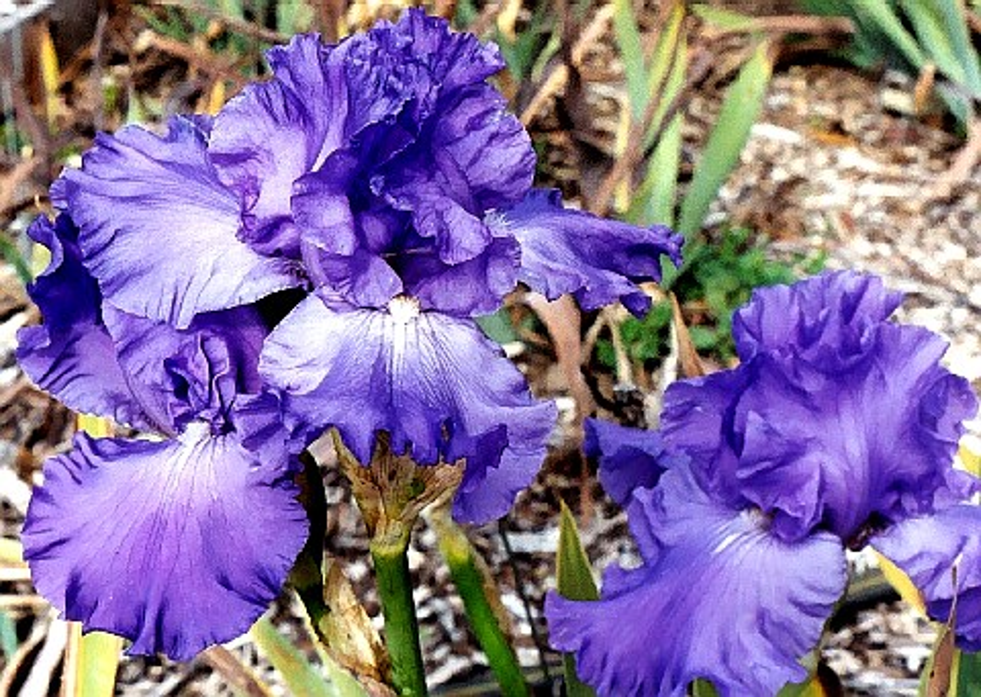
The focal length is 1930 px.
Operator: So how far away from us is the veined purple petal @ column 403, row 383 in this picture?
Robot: roughly 59.4 cm
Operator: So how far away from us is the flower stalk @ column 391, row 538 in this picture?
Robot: roughly 64.4 cm
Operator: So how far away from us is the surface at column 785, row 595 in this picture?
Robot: roughly 67.2 cm
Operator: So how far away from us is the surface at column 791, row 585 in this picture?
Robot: roughly 67.7 cm
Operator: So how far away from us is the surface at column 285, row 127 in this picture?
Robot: roughly 61.7 cm
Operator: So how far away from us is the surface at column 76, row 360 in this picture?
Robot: roughly 67.2 cm
